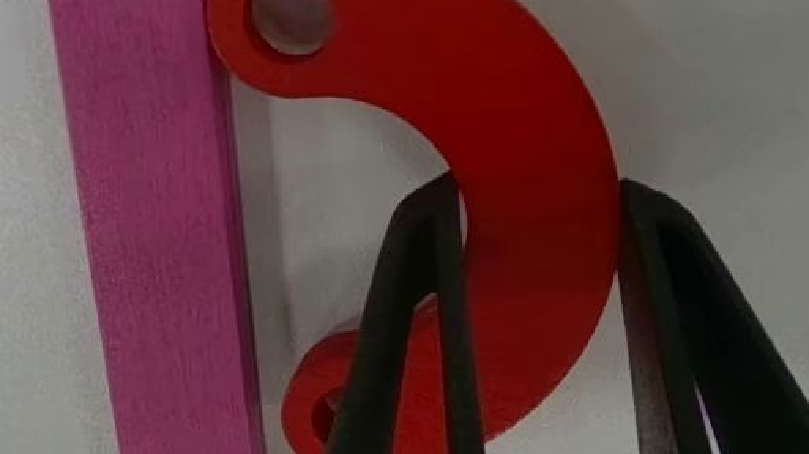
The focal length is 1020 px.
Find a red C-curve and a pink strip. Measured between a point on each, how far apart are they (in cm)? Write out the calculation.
Red C-curve: at (440, 51), depth: about 11.0 cm
Pink strip: at (145, 90), depth: about 12.1 cm
Gap across the image: about 3.5 cm
Depth gap = 12.1 - 11.0 = 1.1 cm
Distance = sqrt(gap across the image^2 + depth gap^2) = sqrt(3.5^2 + 1.1^2) = 3.7 cm
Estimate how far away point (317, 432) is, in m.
0.136
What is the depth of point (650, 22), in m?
0.122
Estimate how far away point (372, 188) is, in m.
0.129
